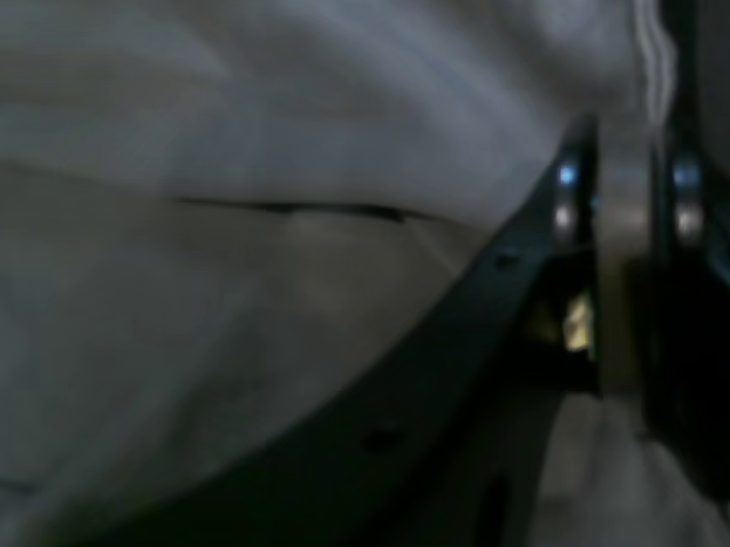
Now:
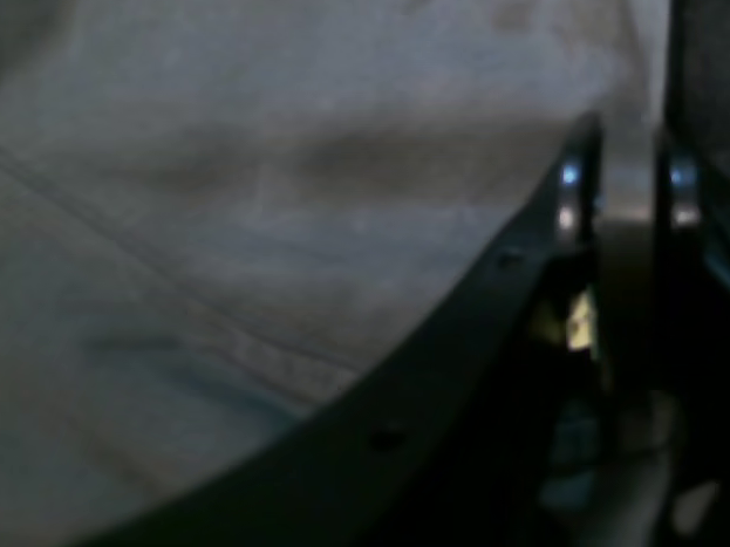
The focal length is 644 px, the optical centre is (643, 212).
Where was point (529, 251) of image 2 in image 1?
on the gripper
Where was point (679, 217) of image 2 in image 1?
on the gripper
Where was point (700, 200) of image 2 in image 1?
on the gripper
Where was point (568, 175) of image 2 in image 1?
on the gripper
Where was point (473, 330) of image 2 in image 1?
on the gripper
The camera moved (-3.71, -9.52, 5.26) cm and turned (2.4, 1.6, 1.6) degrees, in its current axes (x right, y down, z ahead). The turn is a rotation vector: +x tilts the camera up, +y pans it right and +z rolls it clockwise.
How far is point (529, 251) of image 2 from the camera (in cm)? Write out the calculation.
Same point in image 1: it moves with the camera, so can't triangulate
Depth by eye: about 8.6 cm
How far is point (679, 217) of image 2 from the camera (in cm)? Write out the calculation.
Same point in image 1: it moves with the camera, so can't triangulate
Depth by eye: about 9.4 cm
